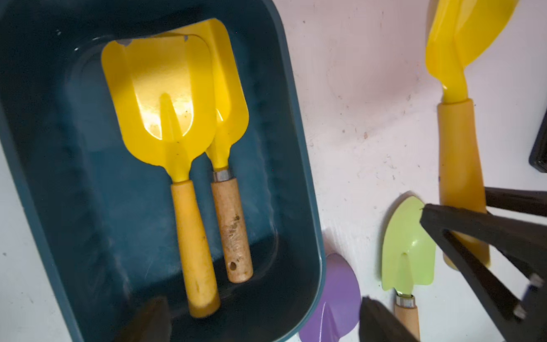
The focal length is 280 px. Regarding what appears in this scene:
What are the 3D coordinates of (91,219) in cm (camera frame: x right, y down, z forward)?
(-13.6, 3.3, 20.3)

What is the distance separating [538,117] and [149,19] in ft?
1.52

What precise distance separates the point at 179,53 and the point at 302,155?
10.8cm

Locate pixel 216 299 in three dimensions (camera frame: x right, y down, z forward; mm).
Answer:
(-46, 96, 226)

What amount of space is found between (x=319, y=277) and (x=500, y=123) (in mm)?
304

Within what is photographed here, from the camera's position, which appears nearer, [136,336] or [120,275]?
[136,336]

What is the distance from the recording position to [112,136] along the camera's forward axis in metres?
0.20

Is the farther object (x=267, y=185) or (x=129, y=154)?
(x=267, y=185)

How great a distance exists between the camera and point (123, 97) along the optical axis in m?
0.18

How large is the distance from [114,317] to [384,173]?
26.9 cm

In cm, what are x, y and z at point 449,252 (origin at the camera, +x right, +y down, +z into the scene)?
(11.5, 5.0, 19.0)

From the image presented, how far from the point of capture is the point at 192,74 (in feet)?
0.63

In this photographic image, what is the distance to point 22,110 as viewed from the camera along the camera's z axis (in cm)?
14.5

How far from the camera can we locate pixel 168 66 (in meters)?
0.18

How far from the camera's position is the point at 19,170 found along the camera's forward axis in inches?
5.49

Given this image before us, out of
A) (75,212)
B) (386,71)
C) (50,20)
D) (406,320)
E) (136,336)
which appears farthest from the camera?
(406,320)

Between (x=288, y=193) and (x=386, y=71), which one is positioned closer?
(x=288, y=193)

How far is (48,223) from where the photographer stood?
6.04 inches

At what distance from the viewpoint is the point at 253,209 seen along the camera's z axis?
250 millimetres

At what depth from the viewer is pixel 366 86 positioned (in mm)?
277

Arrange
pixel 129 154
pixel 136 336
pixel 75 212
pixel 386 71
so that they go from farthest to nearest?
pixel 386 71
pixel 129 154
pixel 75 212
pixel 136 336

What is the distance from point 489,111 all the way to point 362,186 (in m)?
0.19

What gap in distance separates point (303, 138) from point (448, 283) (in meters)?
0.28
